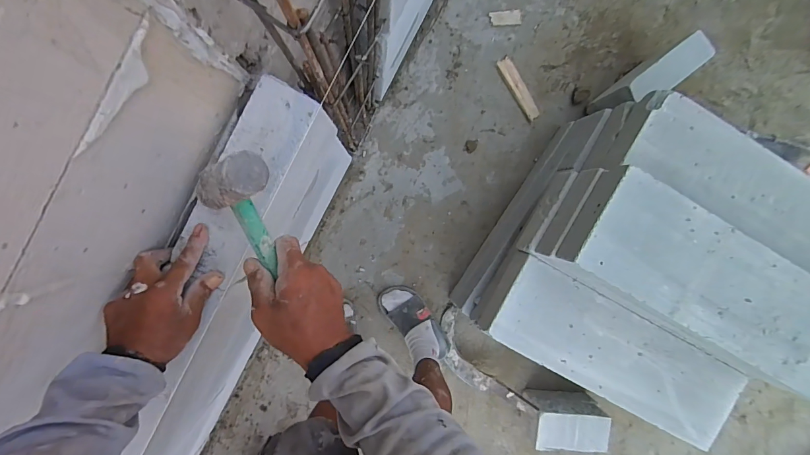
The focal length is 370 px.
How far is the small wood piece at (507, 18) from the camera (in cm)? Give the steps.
Opposite edges: (489, 20), (521, 16)
True size ≈ 9.1 cm
Size in the image = √((521 − 489)² + (20 − 16)²) = 32 px
Distance = focal length × true size ÷ size in the image = 370 × 9.1 ÷ 32 = 105.2 cm
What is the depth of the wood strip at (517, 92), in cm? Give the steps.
Opposite edges: (501, 59), (535, 119)
True size ≈ 19.6 cm
Size in the image = √((535 − 501)² + (119 − 59)²) = 69 px
Distance = focal length × true size ÷ size in the image = 370 × 19.6 ÷ 69 = 105.1 cm
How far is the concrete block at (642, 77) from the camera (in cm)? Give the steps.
Opposite edges: (587, 114), (710, 41)
True size ≈ 37.8 cm
Size in the image = √((710 − 587)² + (114 − 41)²) = 143 px
Distance = focal length × true size ÷ size in the image = 370 × 37.8 ÷ 143 = 97.8 cm
